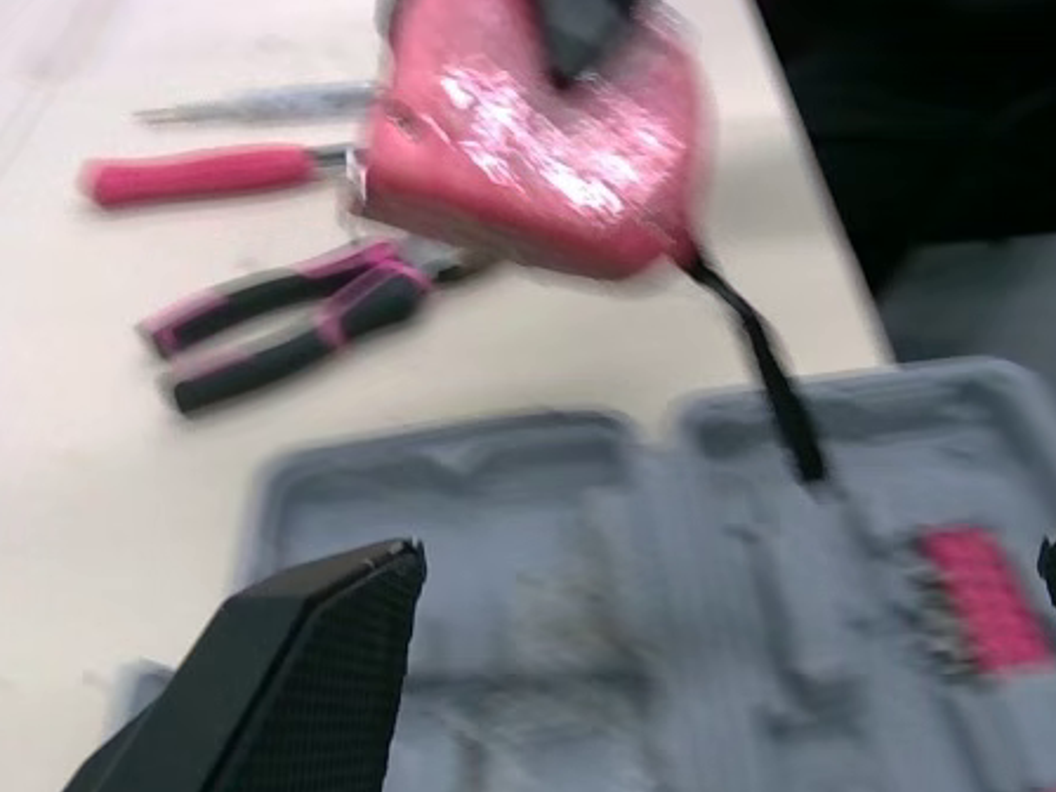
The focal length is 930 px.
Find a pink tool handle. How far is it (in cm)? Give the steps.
Location: (246, 168)
Edges: (83, 186), (316, 163)
Apparent size = √((316 - 83)² + (186 - 163)²) = 234 px
Physical size ≈ 10.8 cm
Depth = focal length · physical size / apparent size = 930 · 10.8 / 234 = 42.9 cm
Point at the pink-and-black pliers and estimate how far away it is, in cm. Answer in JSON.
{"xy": [371, 286], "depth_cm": 35.4}
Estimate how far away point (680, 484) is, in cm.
28.6
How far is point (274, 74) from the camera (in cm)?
50.7
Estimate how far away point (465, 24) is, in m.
0.190
